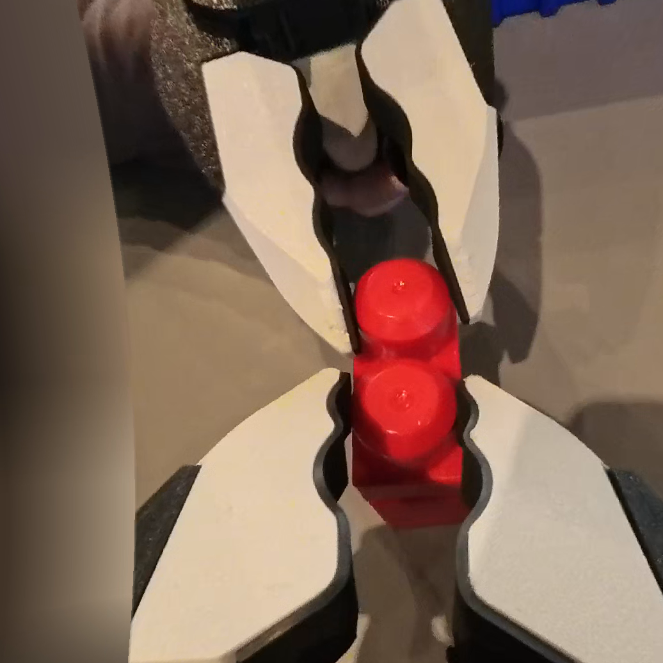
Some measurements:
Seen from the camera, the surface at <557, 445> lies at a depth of 0.091 m.
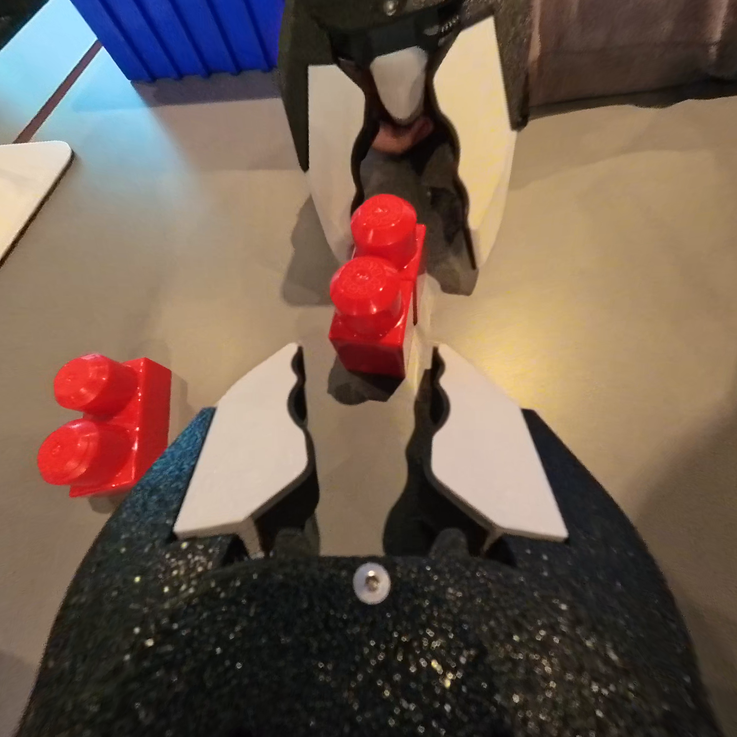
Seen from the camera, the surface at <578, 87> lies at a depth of 0.200 m.
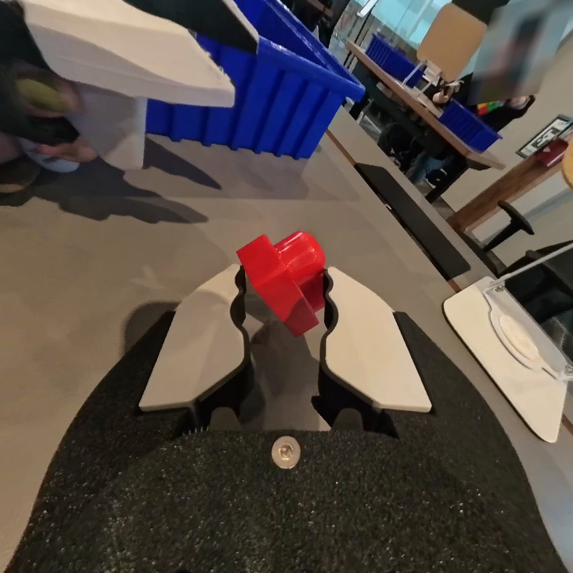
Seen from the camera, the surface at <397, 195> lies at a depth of 0.436 m.
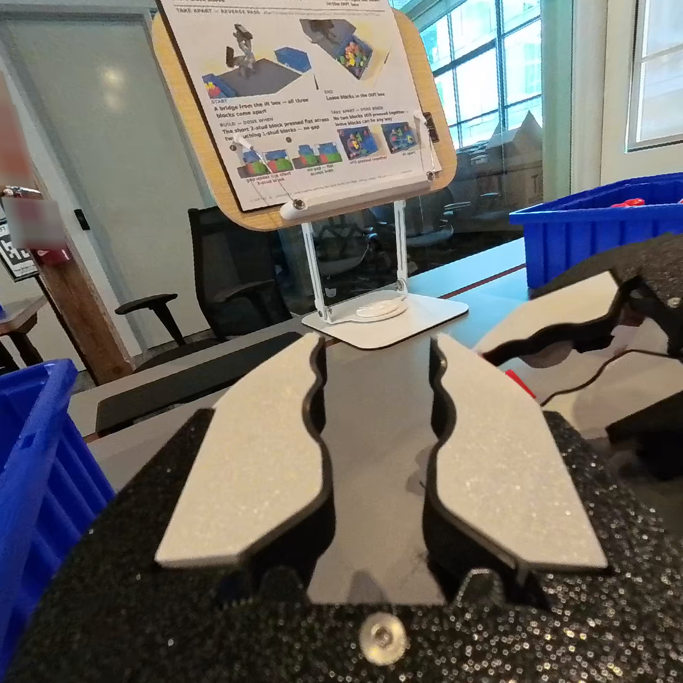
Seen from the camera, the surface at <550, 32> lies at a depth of 3.623 m.
